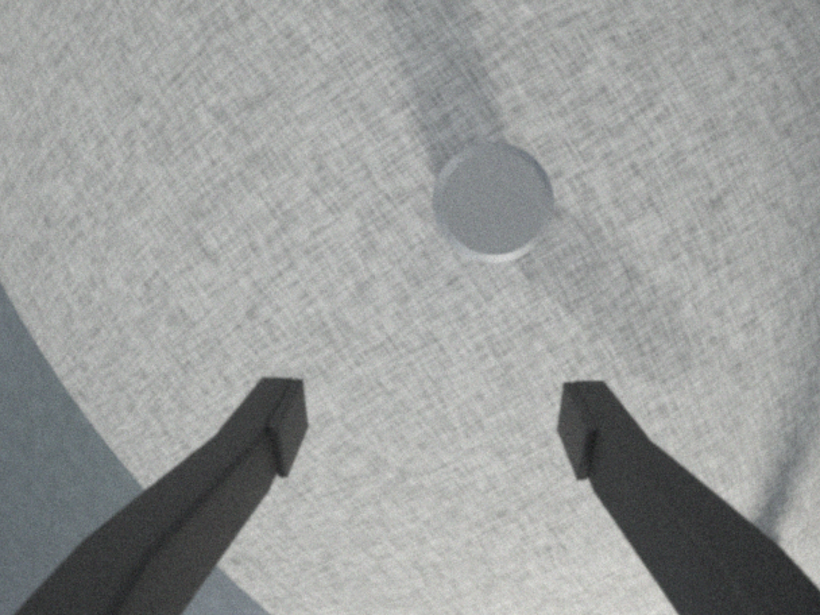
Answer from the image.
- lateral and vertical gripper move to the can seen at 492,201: right 0.025 m, up 0.042 m
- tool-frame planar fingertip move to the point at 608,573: right 0.176 m, down 0.327 m
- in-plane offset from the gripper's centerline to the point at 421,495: left 0.012 m, down 0.217 m
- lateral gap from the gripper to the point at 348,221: left 0.061 m
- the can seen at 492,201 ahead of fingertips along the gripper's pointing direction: 0.097 m
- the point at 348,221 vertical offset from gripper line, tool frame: up 0.015 m
